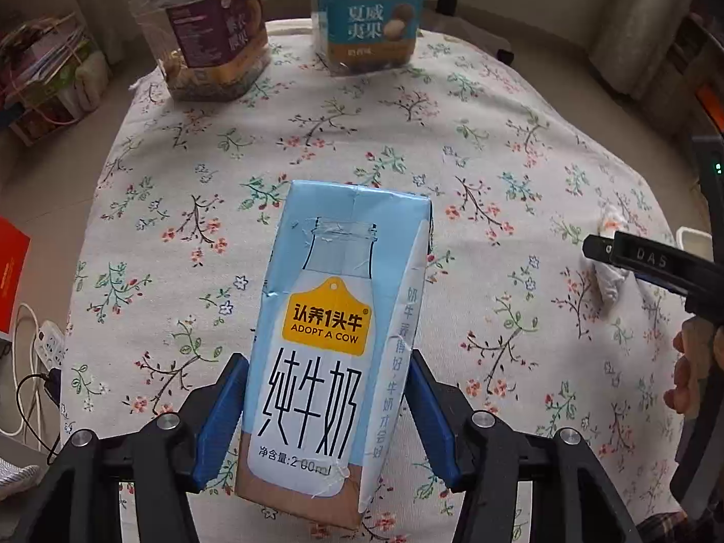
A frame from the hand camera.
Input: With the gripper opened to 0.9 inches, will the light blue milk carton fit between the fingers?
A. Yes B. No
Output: B. No
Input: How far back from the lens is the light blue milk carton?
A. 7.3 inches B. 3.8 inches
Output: B. 3.8 inches
